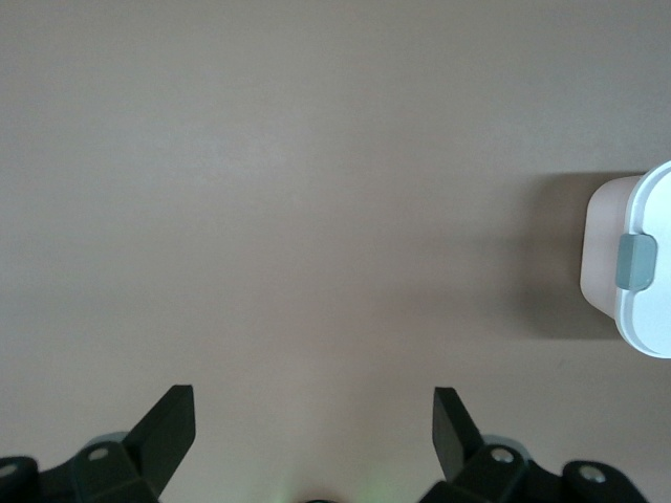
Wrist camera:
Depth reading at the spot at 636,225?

about 463 millimeters

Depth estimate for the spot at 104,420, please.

about 693 millimeters

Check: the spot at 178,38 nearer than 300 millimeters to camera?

no

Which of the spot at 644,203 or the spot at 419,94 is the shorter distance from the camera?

the spot at 644,203

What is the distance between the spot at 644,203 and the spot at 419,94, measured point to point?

about 315 millimeters

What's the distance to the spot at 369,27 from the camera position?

about 573 millimeters

